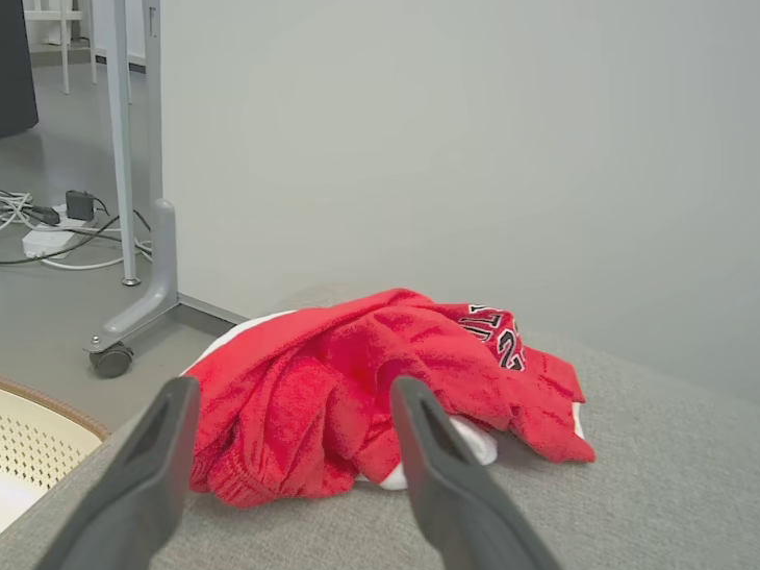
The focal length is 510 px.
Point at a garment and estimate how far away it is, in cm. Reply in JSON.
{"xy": [315, 411], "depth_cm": 21.9}
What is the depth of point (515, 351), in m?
0.296
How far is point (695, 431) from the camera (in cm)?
32.0
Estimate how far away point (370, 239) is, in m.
0.747
